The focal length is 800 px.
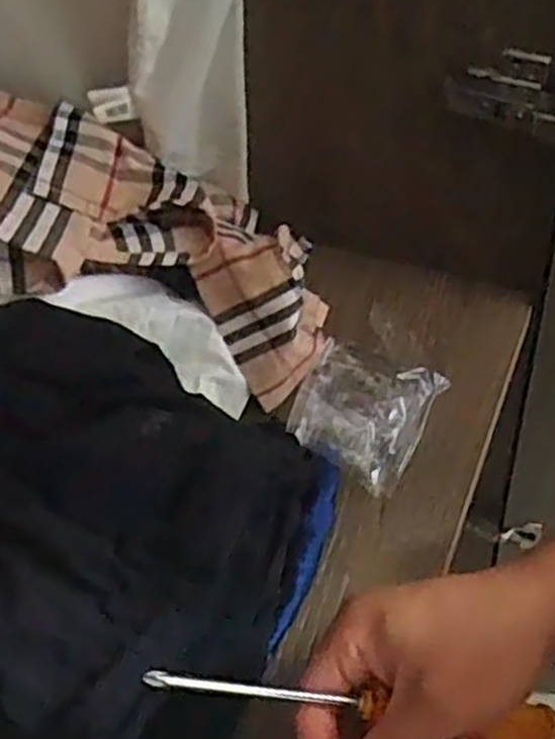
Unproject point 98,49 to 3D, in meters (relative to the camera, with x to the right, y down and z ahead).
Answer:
(-0.114, -0.208, 0.555)

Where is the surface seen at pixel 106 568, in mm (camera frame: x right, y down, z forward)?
(-87, 105, 428)

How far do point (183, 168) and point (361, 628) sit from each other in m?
0.386

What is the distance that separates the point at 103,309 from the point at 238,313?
80 mm

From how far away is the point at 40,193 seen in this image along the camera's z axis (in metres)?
0.471

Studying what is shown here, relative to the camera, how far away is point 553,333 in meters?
0.549

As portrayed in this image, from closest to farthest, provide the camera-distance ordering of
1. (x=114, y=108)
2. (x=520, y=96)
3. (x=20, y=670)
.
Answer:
(x=20, y=670) < (x=520, y=96) < (x=114, y=108)

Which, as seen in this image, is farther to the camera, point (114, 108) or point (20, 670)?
point (114, 108)

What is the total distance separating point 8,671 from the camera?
0.389 metres

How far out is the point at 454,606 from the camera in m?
0.327

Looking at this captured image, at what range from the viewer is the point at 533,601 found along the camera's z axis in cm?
32.2

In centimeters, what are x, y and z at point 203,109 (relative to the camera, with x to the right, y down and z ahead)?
(-4.7, -17.4, 56.5)

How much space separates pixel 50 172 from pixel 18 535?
0.205 m

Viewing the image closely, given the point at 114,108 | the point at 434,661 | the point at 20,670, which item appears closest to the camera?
the point at 434,661

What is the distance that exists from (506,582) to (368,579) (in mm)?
150

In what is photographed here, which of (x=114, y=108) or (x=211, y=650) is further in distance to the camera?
(x=114, y=108)

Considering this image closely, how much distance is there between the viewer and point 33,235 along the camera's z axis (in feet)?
1.460

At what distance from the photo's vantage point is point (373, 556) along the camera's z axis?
1.558 ft

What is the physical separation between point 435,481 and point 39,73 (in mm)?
383

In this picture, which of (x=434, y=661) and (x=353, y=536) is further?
(x=353, y=536)

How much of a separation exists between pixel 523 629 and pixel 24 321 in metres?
0.309

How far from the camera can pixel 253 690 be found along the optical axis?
0.325 meters

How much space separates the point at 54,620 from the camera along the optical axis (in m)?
0.407
